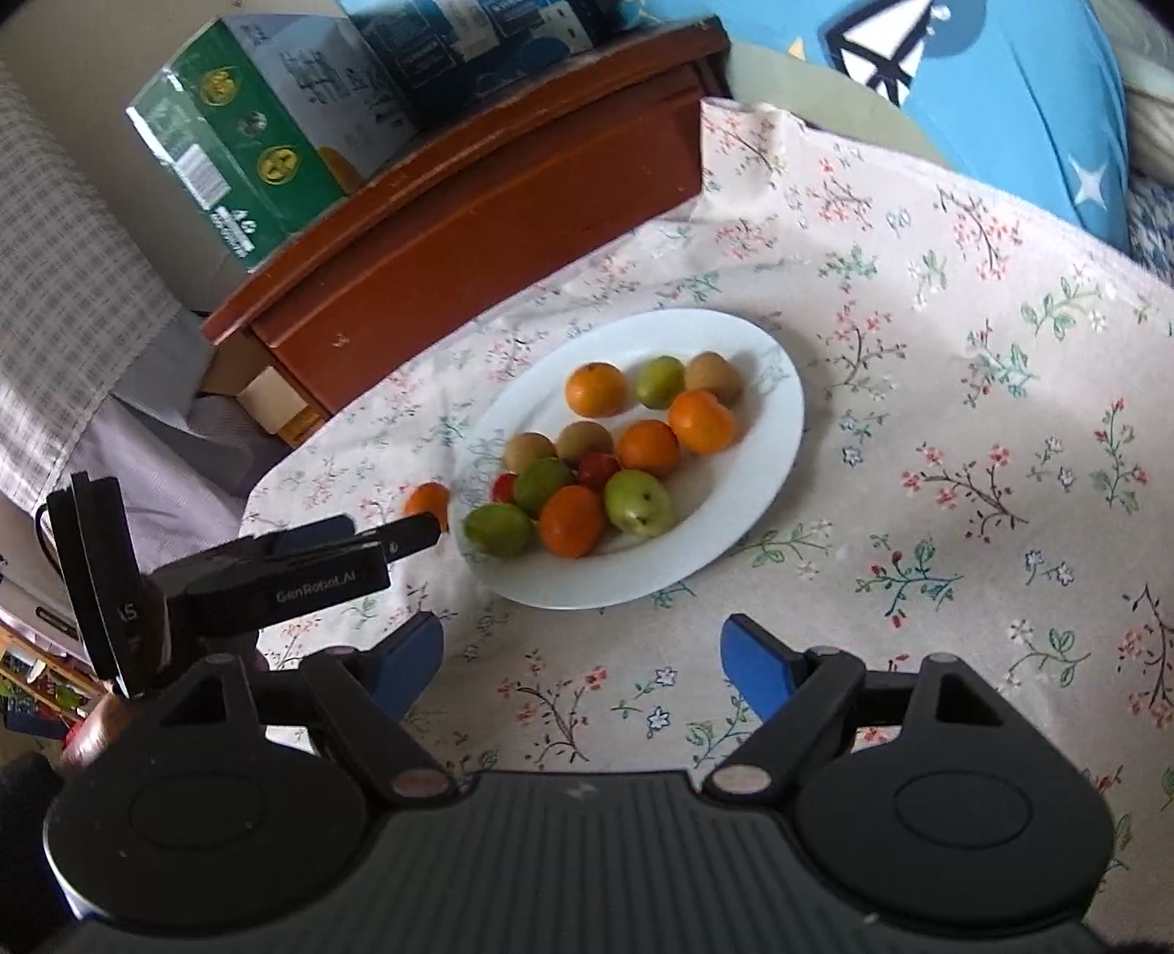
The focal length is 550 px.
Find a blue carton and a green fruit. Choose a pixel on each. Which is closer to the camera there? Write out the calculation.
Blue carton: at (450, 54), depth ≈ 45.4 cm
Green fruit: at (495, 528), depth ≈ 26.0 cm
Comparison: 26.0 < 45.4
Closer: green fruit
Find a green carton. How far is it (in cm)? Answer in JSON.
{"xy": [275, 114], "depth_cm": 27.7}
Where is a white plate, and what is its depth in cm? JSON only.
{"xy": [719, 494], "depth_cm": 24.1}
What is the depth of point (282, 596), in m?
0.192
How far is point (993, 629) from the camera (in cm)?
15.3
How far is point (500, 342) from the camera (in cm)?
41.3
